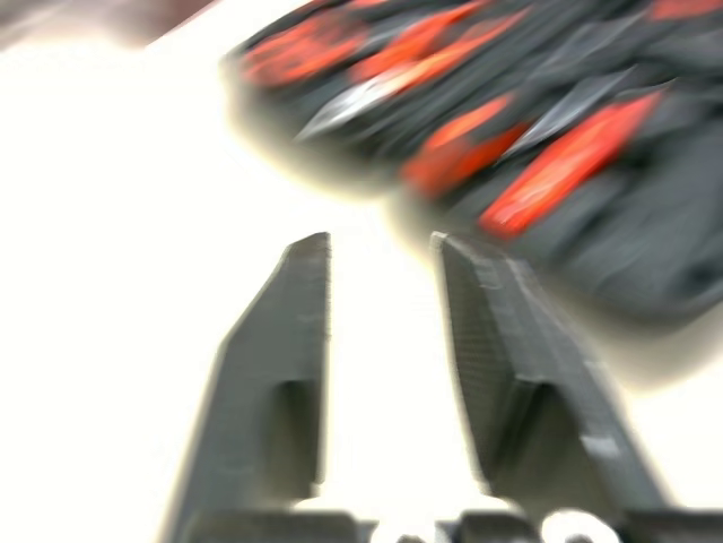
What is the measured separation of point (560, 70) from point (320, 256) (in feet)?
0.696

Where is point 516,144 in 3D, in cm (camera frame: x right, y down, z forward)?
(7.0, -5.7, 20.0)

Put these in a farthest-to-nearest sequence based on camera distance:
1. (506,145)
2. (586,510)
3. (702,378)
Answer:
(506,145) > (702,378) > (586,510)

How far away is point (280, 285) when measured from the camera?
0.070 m

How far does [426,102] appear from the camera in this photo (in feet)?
0.755

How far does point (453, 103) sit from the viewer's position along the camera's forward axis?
225 millimetres

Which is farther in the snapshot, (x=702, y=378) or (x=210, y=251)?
(x=210, y=251)

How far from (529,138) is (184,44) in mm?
382

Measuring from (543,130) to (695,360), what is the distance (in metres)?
0.112

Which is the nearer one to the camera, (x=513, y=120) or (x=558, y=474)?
(x=558, y=474)

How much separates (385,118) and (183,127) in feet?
0.631

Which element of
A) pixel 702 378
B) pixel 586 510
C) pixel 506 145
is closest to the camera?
pixel 586 510

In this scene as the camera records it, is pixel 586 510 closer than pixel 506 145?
Yes

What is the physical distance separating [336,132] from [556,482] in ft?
0.673

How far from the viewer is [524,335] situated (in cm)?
6.2

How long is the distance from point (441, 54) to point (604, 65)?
0.285 ft

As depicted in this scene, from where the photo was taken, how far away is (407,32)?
0.275m

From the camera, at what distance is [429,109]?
226mm

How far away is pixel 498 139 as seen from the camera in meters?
0.202

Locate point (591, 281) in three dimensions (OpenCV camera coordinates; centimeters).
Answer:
(8.3, 0.4, 16.0)

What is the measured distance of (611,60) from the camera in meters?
0.228

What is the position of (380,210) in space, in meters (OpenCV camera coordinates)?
(0.009, -0.030, 0.230)

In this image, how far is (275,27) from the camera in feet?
1.034
